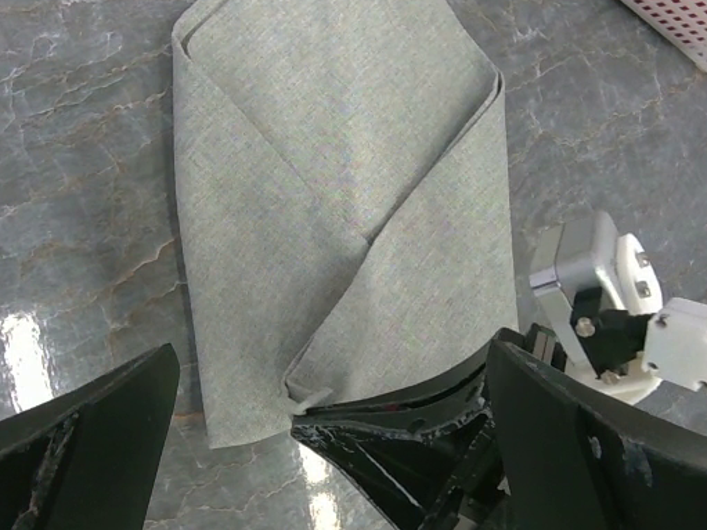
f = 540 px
### What's the sideways correction so the jaws line up with the beige-grey cloth located at [339, 110]? A rough figure will do.
right 4 millimetres

### The beige-grey cloth located at [339, 110]: how far in front of the fingers, along the direction the hand points?
Options: 112 millimetres | 232 millimetres | 54 millimetres | 480 millimetres
232 millimetres

